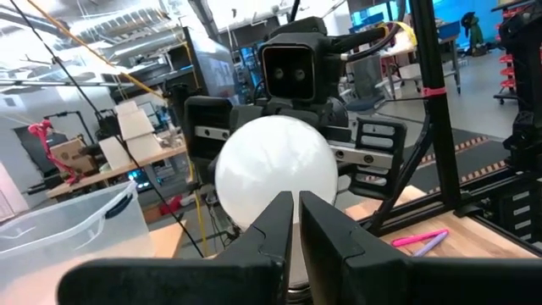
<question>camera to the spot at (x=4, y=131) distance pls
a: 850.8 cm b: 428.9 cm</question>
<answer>b</answer>
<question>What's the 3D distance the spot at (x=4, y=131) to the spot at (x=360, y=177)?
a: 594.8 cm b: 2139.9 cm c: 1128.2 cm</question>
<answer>a</answer>
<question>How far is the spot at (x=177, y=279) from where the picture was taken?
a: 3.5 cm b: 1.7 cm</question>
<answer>a</answer>
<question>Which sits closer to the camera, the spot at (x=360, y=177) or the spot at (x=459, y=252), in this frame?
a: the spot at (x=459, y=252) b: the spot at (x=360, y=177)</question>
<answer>b</answer>
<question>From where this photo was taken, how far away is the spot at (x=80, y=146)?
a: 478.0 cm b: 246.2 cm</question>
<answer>b</answer>
